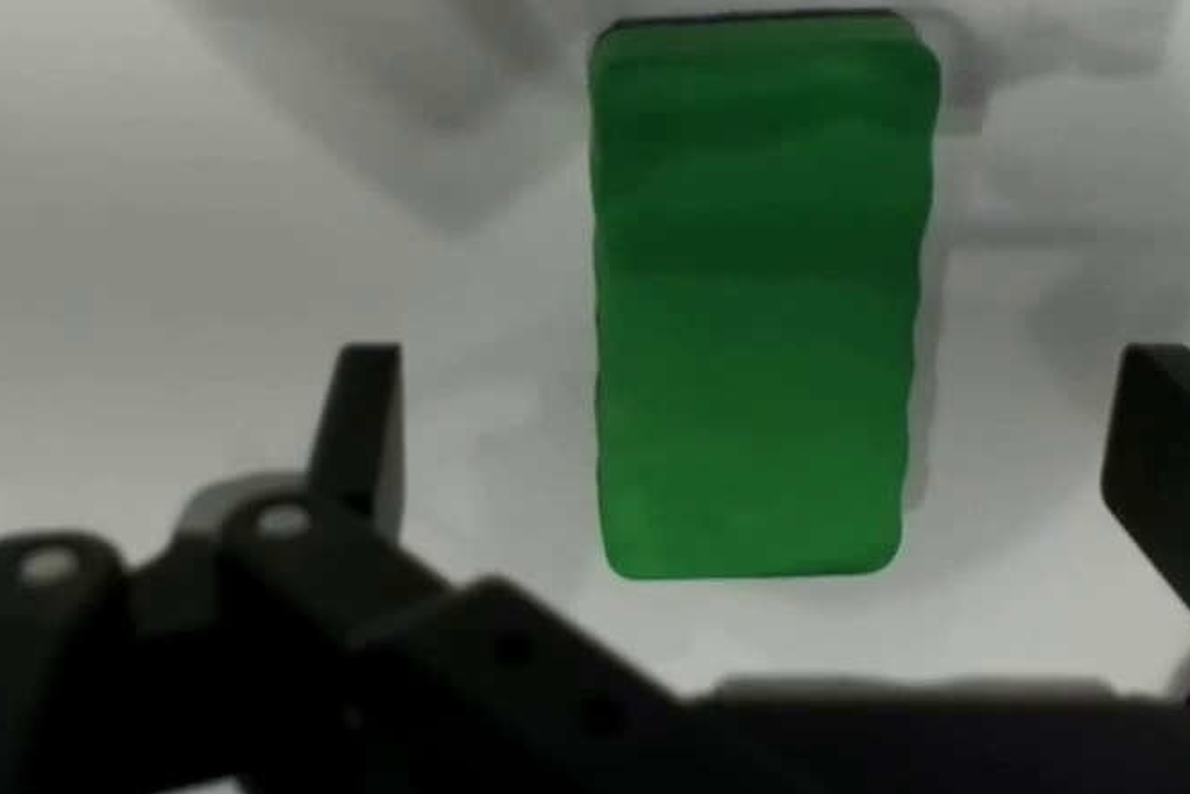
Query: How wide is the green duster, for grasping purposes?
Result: 56mm
